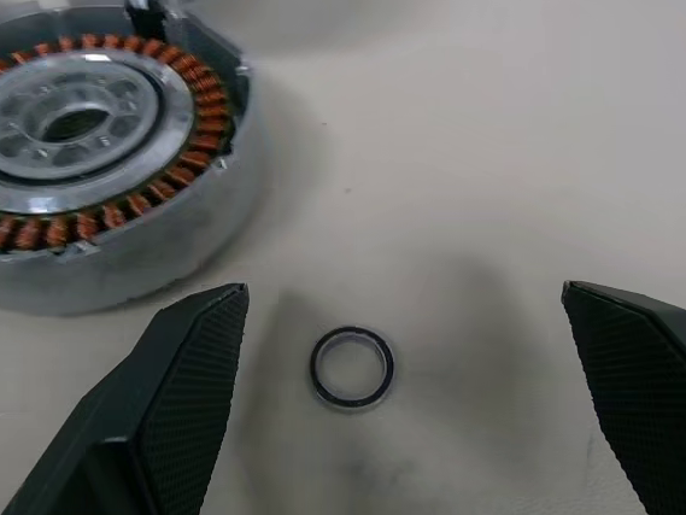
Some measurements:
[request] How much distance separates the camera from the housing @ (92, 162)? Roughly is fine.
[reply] 4 inches
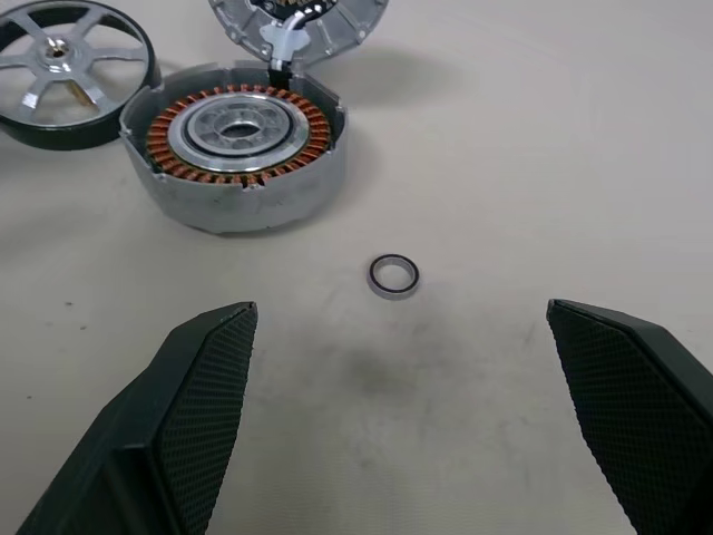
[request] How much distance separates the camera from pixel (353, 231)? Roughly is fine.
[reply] 7 inches
